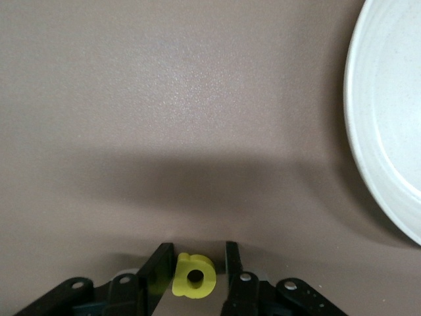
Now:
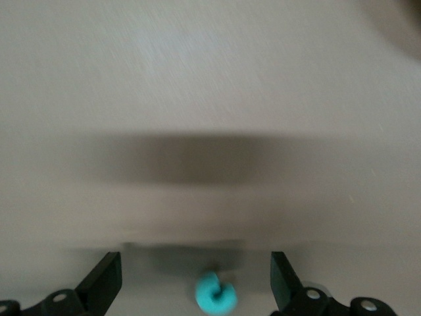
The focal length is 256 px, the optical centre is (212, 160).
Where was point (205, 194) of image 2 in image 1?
out of view
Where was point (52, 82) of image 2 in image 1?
[18, 215]
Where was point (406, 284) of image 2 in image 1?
out of view
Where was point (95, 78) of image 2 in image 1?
[59, 215]
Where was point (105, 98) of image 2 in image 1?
[65, 234]
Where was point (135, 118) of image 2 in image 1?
[91, 254]
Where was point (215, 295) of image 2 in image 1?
out of view
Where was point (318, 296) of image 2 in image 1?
on the gripper
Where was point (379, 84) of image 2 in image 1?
[322, 249]
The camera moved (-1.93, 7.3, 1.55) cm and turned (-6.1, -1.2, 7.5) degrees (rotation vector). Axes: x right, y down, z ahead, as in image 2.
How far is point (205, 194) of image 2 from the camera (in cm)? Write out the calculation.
In image 1: out of view, so can't triangulate
Depth ~ 15.5 cm
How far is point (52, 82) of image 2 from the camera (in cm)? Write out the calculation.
In image 1: (18, 215)
Lens distortion: small
With the camera's turn undone = (18, 215) rotated by (6.1, 1.2, -7.5) degrees = (37, 210)
Disparity in y = 210 - 82 = 128 px
Pixels from centre = 210 - 160 = 50 px
Depth = (focal length * move down - pixels from centre * move ahead) / disparity = (256 * 7.3 - 50 * 1.55) / 128 = (1868.8 - 77.5) / 128 = 1791.3 / 128 = 14.0 cm
